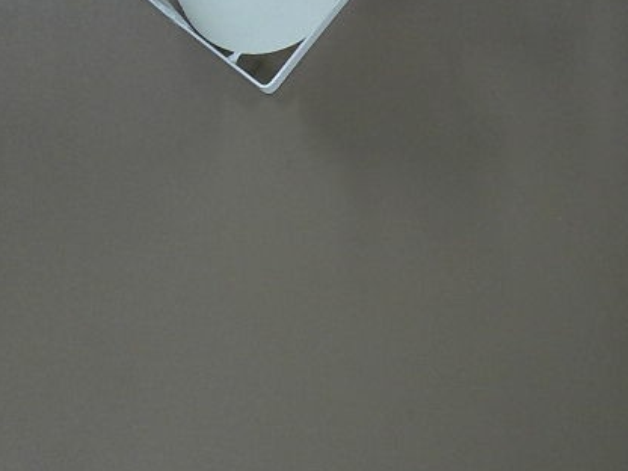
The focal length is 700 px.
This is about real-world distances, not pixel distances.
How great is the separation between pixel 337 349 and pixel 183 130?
0.152m

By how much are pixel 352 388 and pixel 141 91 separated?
20.7cm

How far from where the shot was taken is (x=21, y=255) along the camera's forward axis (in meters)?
0.415

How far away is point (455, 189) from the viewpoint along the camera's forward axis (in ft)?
1.277

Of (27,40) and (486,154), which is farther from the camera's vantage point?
(27,40)

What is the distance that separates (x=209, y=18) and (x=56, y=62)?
0.149 m

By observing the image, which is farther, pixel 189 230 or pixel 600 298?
pixel 189 230

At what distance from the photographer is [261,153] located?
402 mm

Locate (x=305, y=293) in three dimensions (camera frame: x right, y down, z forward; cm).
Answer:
(-0.4, 3.2, 39.7)

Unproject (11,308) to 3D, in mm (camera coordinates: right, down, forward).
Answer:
(-169, 41, 415)

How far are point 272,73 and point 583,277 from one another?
0.209m

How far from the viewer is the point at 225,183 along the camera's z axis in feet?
1.325

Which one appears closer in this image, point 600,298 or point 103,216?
point 600,298

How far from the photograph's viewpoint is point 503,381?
1.254ft

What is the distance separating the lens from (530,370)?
1.249 ft

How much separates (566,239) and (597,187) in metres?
0.034

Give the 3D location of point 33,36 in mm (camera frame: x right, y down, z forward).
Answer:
(-161, -115, 420)

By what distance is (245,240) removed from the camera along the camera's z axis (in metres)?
0.401

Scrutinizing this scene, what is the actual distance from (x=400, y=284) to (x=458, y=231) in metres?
0.044

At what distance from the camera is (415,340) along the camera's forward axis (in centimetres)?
38.9

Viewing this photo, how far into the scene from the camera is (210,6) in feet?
0.981
